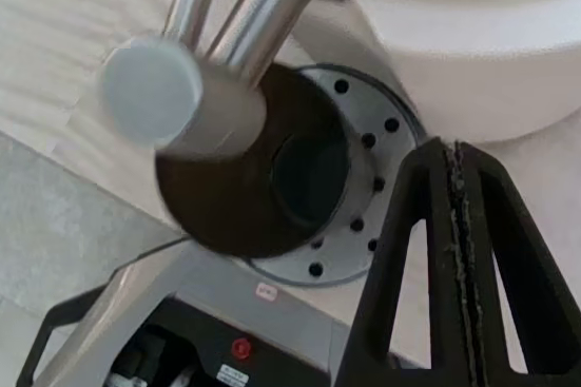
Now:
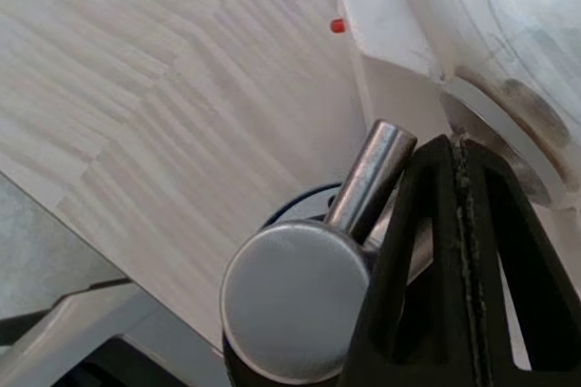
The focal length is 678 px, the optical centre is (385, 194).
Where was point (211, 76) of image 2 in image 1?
[158, 13]
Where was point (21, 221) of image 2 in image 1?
[73, 217]
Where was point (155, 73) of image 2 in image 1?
[111, 21]
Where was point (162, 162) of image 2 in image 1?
hidden
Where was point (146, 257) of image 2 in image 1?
[131, 182]
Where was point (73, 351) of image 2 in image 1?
[133, 318]
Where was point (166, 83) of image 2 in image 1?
[122, 29]
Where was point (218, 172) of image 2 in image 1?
hidden
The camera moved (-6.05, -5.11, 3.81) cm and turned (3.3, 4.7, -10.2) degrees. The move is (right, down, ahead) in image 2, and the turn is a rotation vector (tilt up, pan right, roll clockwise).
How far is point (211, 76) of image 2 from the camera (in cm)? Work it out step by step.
In image 1: (158, 13)
Lens distortion: small
Without the rotation = (158, 13) rotated by (-3.3, -4.7, 10.2) degrees = (132, 7)
Parallax in x = 132 - 211 = -79 px
Pixels from centre = 132 - 385 = -253 px
Depth = (focal length * move right - pixels from centre * move ahead) / parallax = (678 * (-6.05) - (-253) * 3.81) / (-79) = (-4101.9 - (-963.93)) / (-79) = -3137.97 / (-79) = 39.7 cm
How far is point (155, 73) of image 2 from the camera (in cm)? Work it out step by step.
In image 1: (111, 21)
Lens distortion: small
Without the rotation = (111, 21) rotated by (-3.3, -4.7, 10.2) degrees = (82, 5)
Parallax in x = 82 - 155 = -73 px
Pixels from centre = 82 - 385 = -303 px
Depth = (focal length * move right - pixels from centre * move ahead) / parallax = (678 * (-6.05) - (-303) * 3.81) / (-73) = (-4101.9 - (-1154.43)) / (-73) = -2947.47 / (-73) = 40.4 cm
